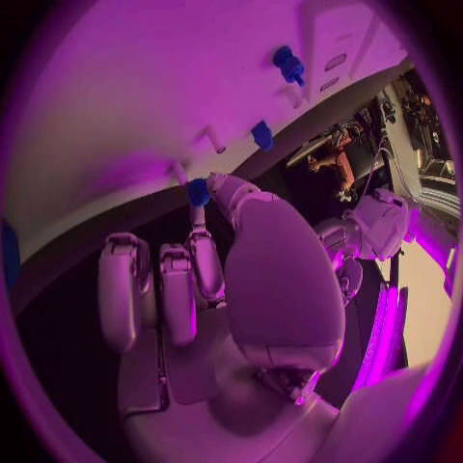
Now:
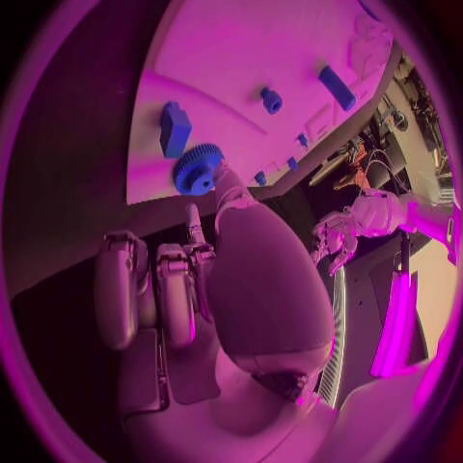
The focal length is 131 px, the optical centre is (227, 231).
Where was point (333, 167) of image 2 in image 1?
[314, 148]
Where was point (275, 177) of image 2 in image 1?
[232, 161]
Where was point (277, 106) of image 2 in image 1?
moved
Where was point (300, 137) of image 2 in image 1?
[283, 56]
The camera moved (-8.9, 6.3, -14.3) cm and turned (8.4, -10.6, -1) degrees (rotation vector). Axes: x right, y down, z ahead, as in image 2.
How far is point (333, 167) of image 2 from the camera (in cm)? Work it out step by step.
Same point in image 1: (314, 148)
Lens distortion: too large to triangulate
Depth by eye ≈ 110.8 cm
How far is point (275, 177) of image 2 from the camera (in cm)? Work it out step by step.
Same point in image 1: (232, 161)
Lens distortion: too large to triangulate
Depth by eye ≈ 34.5 cm
